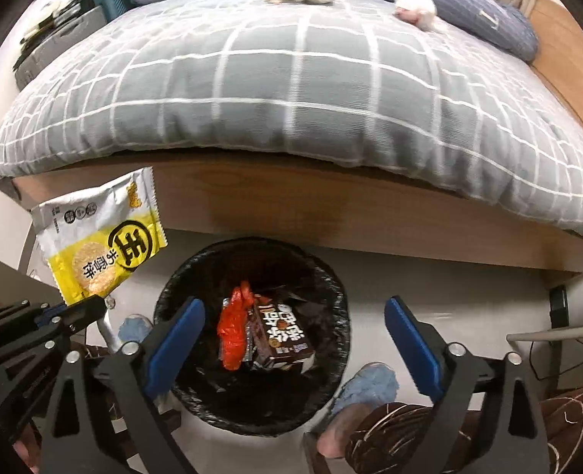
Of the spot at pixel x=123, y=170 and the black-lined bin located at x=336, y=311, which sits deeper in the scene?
black-lined bin located at x=336, y=311
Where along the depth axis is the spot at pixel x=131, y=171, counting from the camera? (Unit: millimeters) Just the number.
212
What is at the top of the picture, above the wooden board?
It is a bed or mattress with a checked grey and white cover.
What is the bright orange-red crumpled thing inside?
It is inside the bin lined with a black bag.
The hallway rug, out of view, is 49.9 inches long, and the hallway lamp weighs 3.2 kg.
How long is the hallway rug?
The hallway rug is 49.9 inches long.
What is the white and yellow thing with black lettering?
It is a snack packet or wrapper.
